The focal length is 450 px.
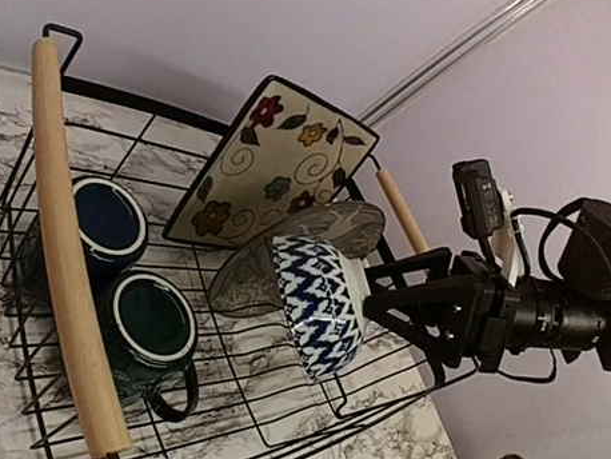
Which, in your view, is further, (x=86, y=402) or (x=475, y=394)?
(x=475, y=394)

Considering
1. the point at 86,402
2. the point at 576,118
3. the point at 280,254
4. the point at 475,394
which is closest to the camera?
the point at 86,402

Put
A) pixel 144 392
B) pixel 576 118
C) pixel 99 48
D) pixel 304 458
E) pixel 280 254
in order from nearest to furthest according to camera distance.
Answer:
1. pixel 280 254
2. pixel 144 392
3. pixel 304 458
4. pixel 99 48
5. pixel 576 118

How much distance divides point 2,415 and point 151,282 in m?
0.16

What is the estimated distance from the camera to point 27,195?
391 mm

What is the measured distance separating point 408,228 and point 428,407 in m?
0.39

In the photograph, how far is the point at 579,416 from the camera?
0.64 meters

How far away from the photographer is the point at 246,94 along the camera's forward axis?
28.65 inches

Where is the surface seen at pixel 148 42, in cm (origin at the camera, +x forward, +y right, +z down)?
(54.8, -20.9, -25.5)

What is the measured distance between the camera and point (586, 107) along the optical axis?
68.7 centimetres

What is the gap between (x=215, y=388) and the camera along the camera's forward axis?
442 millimetres

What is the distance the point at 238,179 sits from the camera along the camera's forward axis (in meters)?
0.48

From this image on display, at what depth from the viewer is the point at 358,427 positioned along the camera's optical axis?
56.7 cm

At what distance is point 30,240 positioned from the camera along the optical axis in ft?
1.09

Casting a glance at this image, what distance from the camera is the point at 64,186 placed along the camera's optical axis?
0.644 ft

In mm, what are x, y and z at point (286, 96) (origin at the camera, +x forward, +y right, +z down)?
(428, -19, -130)

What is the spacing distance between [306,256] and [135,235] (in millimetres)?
137

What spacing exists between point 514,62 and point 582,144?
21.1 cm

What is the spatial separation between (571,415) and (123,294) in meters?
0.75

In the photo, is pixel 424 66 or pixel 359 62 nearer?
pixel 359 62

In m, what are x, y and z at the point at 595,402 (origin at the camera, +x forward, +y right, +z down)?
(0.626, 0.503, 0.290)

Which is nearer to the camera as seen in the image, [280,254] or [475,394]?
[280,254]

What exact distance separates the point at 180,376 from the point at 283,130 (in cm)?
27.3
